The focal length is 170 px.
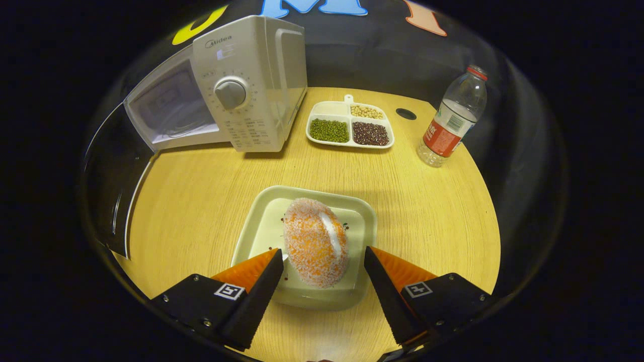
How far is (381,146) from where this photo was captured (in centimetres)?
25.1

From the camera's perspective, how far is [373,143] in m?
0.26

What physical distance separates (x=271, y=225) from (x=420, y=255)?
0.669 feet

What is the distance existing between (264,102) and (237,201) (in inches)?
6.13

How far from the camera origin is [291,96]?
243 millimetres

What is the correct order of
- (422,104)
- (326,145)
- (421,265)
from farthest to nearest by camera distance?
(422,104)
(326,145)
(421,265)

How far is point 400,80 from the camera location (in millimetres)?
348

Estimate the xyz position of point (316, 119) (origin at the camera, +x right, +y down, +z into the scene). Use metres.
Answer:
(-0.013, -0.146, 0.296)

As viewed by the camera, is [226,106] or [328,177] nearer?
[226,106]

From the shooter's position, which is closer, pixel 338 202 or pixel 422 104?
pixel 338 202

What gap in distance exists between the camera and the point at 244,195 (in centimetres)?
21.3

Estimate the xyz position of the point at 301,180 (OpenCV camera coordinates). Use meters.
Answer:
(-0.031, -0.006, 0.230)

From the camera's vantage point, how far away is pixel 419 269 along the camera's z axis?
0.297 feet

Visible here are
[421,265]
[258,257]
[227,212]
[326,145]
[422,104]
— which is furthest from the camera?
[422,104]

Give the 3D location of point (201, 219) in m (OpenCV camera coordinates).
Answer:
(-0.186, 0.061, 0.187)

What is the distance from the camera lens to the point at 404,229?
0.19m

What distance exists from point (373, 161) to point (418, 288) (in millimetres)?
221

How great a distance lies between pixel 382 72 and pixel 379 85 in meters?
0.05

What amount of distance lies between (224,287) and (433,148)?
322mm

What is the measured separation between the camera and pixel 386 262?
0.365ft

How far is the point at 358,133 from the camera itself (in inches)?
10.75

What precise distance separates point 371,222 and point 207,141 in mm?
329

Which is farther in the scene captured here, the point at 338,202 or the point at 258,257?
the point at 338,202
